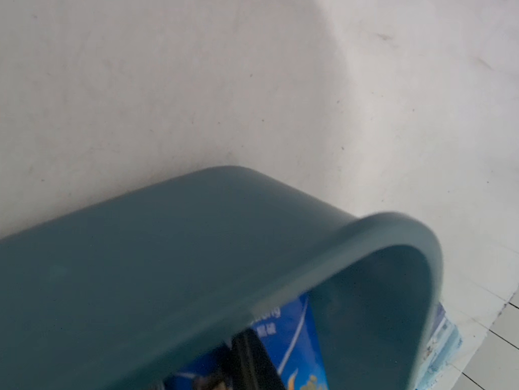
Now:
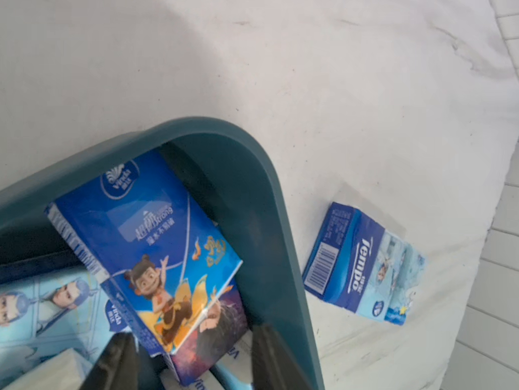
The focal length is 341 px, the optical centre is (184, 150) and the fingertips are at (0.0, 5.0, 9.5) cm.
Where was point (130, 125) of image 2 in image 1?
[219, 151]
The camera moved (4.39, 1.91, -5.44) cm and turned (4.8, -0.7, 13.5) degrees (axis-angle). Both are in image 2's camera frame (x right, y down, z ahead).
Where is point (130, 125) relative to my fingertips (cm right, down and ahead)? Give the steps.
Match in image 1: (219, 151)
Lens distortion: small
With the camera's turn undone = (219, 151) rotated by (-4.8, 0.7, -13.5) degrees = (226, 171)
Shift in x = 226 - 130 = 96 px
Pixels from centre = 226 - 184 = 42 px
Depth = (focal length × move right - pixels from centre × move ahead) / shift = (341 × 4.39 - 42 × (-5.44)) / 96 = (1496.99 - (-228.48)) / 96 = 1725.47 / 96 = 18.0 cm
Right of the camera = (x - centre x) × depth / focal length = (130 - 184) × 18.0 / 341 = -2.9 cm
Down from the camera = (y - centre y) × depth / focal length = (125 - 150) × 18.0 / 341 = -1.3 cm
Offset = (right, down, depth) - fingertips = (-2.9, -1.3, 18.0) - (0.0, 5.0, 9.5) = (-2.9, -6.3, 8.5) cm
Would the fingertips close on that exact spot? no
